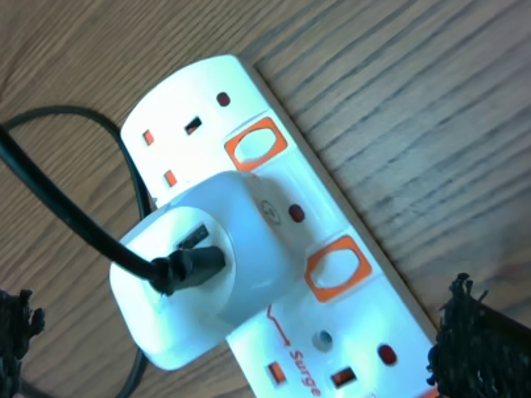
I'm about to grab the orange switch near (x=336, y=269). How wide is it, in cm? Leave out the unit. 2.1
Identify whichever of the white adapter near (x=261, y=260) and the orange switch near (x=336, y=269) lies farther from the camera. orange switch
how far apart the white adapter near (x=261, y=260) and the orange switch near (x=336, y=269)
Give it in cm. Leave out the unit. 3.6
